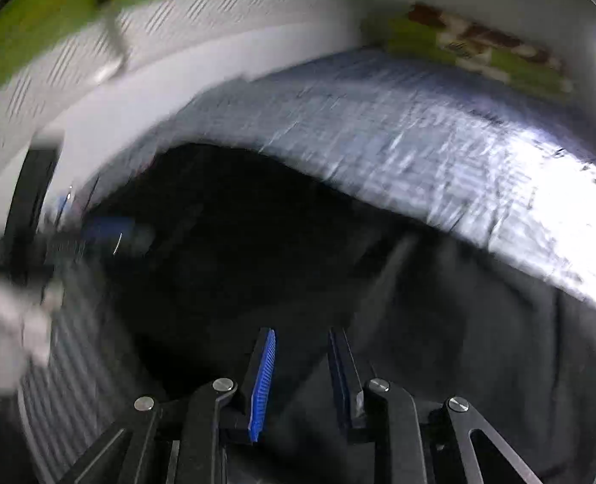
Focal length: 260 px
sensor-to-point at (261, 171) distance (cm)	36
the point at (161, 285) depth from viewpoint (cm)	25
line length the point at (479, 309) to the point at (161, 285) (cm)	32
